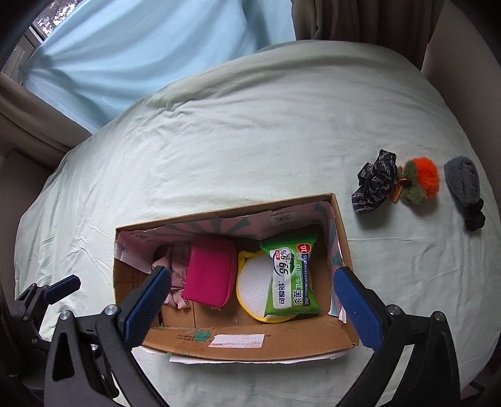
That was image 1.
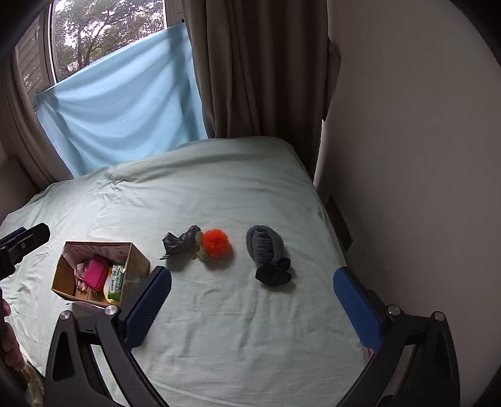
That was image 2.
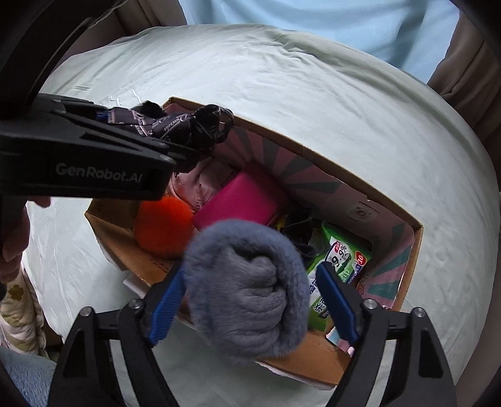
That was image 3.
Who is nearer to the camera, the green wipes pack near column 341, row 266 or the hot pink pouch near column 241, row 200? the green wipes pack
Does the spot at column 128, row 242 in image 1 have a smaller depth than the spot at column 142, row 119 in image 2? yes
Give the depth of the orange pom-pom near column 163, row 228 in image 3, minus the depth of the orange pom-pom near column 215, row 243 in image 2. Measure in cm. -24.6 cm
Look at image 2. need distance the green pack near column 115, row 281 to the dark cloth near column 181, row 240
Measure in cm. ~20.8 cm
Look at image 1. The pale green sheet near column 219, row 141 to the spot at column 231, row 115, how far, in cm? ~7.3 cm
